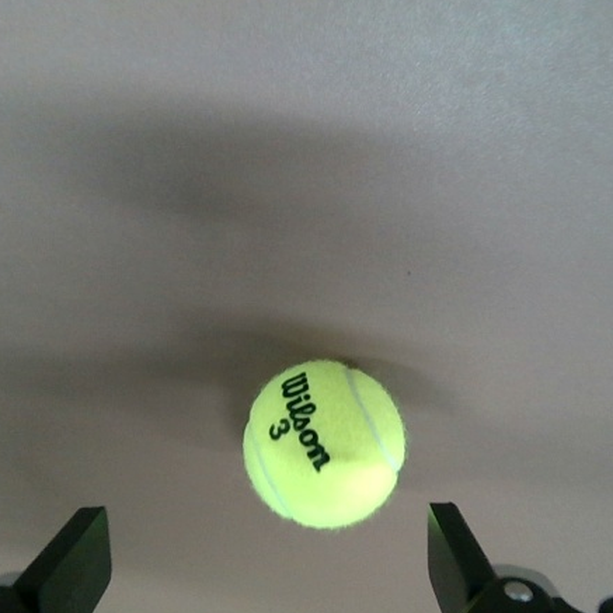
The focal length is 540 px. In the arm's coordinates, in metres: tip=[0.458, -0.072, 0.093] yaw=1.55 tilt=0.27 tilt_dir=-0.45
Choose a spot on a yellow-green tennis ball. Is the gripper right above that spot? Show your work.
Yellow-green tennis ball: at (324, 429)
Going straight down, the gripper lands at: (287, 436)
Gap right in the image ≈ 0.014 m
Gap up in the image ≈ 0.003 m
Image right, in the arm's axes = (cos(yaw), sin(yaw)) = (cos(1.55), sin(1.55)) = (0.021, 1.000)
Image up, in the arm's axes = (-sin(yaw), cos(yaw)) = (-1.000, 0.021)
Move = gap right × image right + gap up × image up = 0.014 × (0.021, 1.000) + 0.003 × (-1.000, 0.021) = (-0.003, 0.014) m
Target = tip + move = (0.458, -0.072) + (-0.003, 0.014) = (0.455, -0.058) m
Length of the move = √((-0.003)² + 0.014²) = 0.014 m
Lined up (within 0.02 m)? 0.014 < 0.02, so yes
